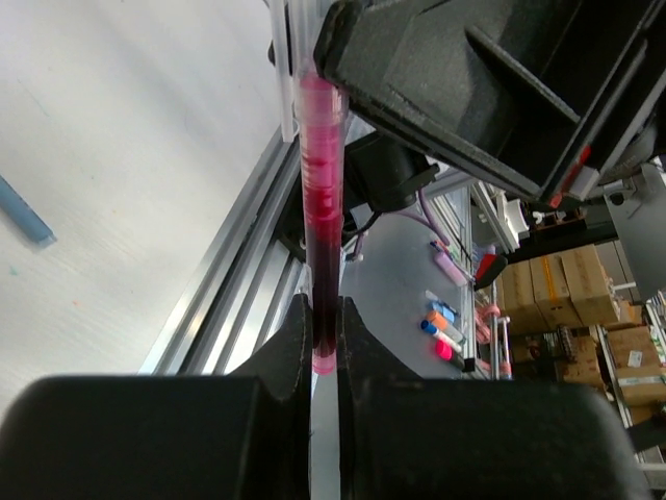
**Question:** What's the z-distance of pixel (643, 20) from the camera?
**Answer:** 103 millimetres

**Question:** In three-dimensional space, how far apart are pixel (106, 77) and pixel (369, 26)?
**Answer:** 328 millimetres

**Question:** From where this photo was taken, how far away is pixel (293, 204)?
**Answer:** 462 millimetres

**Question:** Is the distance from the camera to pixel (106, 77) smaller than the distance from the camera to pixel (369, 26)? (yes/no)
**Answer:** No

**Question:** What distance separates pixel (604, 375) from pixel (474, 232)?
**Answer:** 2707 millimetres

**Question:** Find the depth of pixel (604, 375).
**Answer:** 3199 millimetres

**Question:** Range to pixel (632, 154)?
**Answer:** 181 millimetres

